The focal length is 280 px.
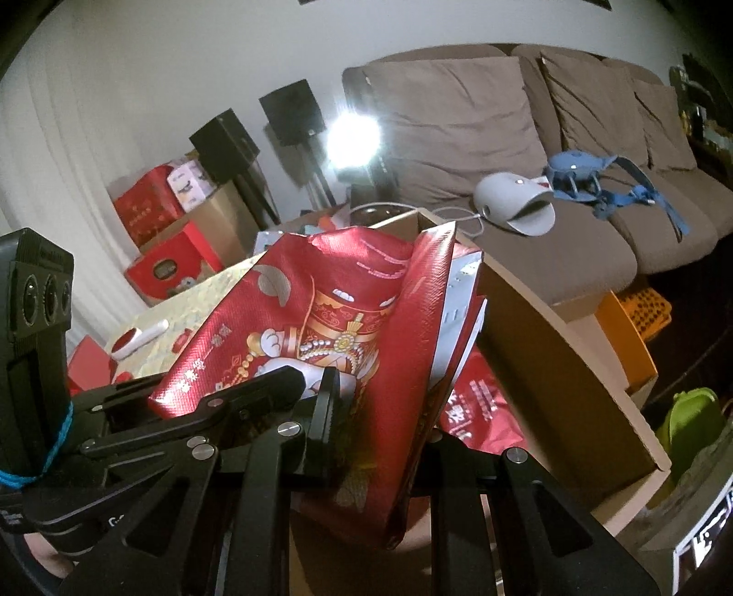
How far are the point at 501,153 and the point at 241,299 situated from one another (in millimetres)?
875

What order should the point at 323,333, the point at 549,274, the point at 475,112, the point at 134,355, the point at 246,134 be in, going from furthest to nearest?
the point at 246,134 > the point at 475,112 > the point at 549,274 > the point at 134,355 > the point at 323,333

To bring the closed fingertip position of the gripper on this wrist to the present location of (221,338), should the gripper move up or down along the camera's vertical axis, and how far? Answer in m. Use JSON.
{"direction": "up", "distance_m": 0.020}

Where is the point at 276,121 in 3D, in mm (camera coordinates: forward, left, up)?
(837, 298, 663)

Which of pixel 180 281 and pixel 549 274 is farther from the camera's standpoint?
pixel 180 281

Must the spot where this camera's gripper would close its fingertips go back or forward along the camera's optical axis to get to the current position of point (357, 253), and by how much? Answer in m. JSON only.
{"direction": "forward", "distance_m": 0.061}

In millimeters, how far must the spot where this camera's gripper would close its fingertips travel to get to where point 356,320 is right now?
45

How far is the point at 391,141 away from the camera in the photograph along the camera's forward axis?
0.75 m

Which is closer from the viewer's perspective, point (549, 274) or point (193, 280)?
point (549, 274)

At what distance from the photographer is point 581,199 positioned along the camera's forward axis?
583mm

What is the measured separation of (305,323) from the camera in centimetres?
16.0

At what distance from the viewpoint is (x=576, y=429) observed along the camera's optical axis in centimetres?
15.3

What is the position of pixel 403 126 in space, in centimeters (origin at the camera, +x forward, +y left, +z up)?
(72.3, -13.7, 53.4)

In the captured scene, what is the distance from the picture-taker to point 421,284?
0.366 feet

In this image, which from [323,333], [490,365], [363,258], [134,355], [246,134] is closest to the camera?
[323,333]

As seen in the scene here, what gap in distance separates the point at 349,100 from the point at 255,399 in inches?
45.23

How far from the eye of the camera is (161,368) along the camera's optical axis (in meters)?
0.35

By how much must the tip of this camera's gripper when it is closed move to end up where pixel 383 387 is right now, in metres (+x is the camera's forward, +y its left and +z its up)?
(-0.035, -0.008, 0.008)

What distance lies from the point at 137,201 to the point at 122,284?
287 millimetres

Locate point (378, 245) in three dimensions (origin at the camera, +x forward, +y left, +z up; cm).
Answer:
(19.4, -1.4, 4.1)

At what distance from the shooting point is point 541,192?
0.49 metres

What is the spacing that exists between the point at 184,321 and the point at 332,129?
0.97m

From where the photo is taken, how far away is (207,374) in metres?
0.12

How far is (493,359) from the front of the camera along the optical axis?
0.28m

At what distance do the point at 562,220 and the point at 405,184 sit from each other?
464 millimetres

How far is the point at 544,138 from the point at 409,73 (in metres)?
0.52

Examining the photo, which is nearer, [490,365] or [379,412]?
[379,412]
